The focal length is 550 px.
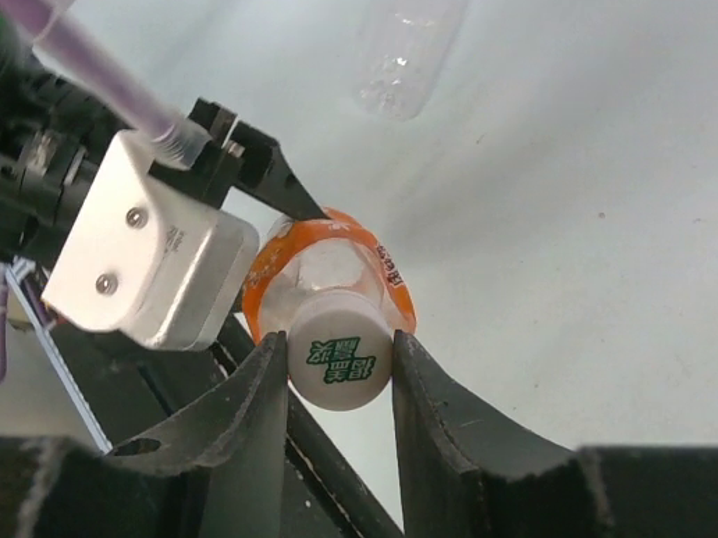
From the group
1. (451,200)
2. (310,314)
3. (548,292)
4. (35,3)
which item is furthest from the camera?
(451,200)

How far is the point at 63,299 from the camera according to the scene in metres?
0.147

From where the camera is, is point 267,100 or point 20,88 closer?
point 20,88

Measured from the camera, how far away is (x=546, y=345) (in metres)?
0.364

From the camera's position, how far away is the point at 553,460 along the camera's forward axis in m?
0.066

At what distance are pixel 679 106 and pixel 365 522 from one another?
1.172ft

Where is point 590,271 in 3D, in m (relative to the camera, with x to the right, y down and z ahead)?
(0.155, 0.002, 0.367)

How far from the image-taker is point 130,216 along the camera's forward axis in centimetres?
14.3

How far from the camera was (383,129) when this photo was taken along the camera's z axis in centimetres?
44.2

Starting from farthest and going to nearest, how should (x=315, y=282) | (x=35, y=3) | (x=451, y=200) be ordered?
(x=451, y=200) > (x=315, y=282) > (x=35, y=3)

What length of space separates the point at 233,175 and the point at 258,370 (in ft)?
0.199

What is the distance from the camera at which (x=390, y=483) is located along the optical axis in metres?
0.374

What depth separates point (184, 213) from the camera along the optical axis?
0.455 ft

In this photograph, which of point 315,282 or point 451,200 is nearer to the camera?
point 315,282

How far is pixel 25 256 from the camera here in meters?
0.458

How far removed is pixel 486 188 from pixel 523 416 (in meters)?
0.164

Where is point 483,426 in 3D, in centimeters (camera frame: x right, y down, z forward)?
(1.9, 2.4, 8.3)

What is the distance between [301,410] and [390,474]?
0.266ft

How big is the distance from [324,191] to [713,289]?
0.280 metres

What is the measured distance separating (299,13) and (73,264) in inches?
16.61

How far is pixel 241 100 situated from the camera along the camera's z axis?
49.5 centimetres

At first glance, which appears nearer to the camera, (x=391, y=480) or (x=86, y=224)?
(x=86, y=224)

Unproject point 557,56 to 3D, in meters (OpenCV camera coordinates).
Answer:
(0.148, -0.159, 0.412)
